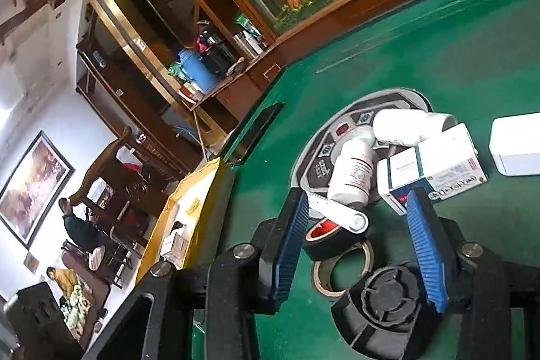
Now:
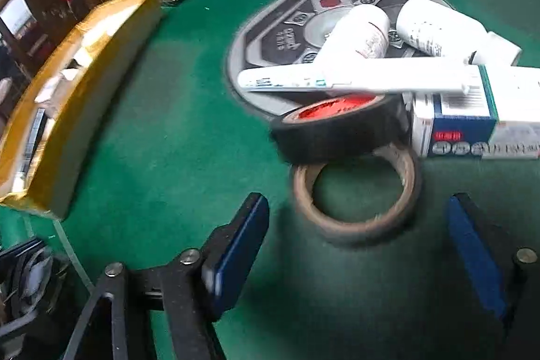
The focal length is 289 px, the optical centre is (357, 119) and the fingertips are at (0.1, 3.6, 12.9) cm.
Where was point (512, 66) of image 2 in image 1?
[441, 132]
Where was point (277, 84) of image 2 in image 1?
[310, 212]
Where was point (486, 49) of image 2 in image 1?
[426, 128]
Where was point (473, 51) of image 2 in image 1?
[419, 134]
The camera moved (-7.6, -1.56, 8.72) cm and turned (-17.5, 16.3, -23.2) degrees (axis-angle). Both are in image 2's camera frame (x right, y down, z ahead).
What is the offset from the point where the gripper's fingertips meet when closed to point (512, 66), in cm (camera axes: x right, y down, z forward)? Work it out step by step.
In image 1: (441, 132)
Lens distortion: too large to triangulate
Depth by eye ≈ 14.4 cm
Right of the camera ≈ 8.7 cm
Down from the camera ≈ -3.0 cm
Offset = (right, down, depth) − fingertips = (8.7, -3.0, 14.4) − (0.1, 3.6, 12.9) = (8.6, -6.6, 1.5) cm
Between the fingers? no
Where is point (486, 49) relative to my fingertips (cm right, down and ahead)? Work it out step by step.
In image 1: (426, 128)
Lens distortion: too large to triangulate
Depth by eye ≈ 14.9 cm
Right of the camera ≈ 7.3 cm
Down from the camera ≈ -4.0 cm
Offset = (right, down, depth) − fingertips = (7.3, -4.0, 14.9) − (0.1, 3.6, 12.9) = (7.2, -7.6, 2.0) cm
Between the fingers? no
